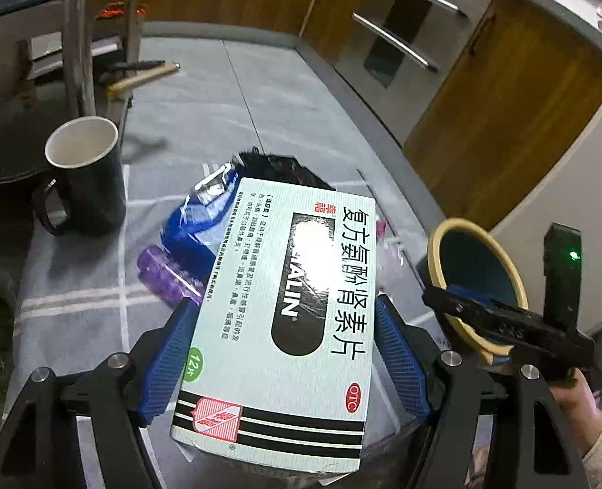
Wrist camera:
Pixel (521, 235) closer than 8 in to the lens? Nope
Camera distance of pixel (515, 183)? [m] 0.554 m
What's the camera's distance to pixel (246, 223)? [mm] 132 mm
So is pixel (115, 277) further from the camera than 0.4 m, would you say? Nope
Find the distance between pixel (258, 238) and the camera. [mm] 129 mm
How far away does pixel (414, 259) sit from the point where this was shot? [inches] 30.5 in
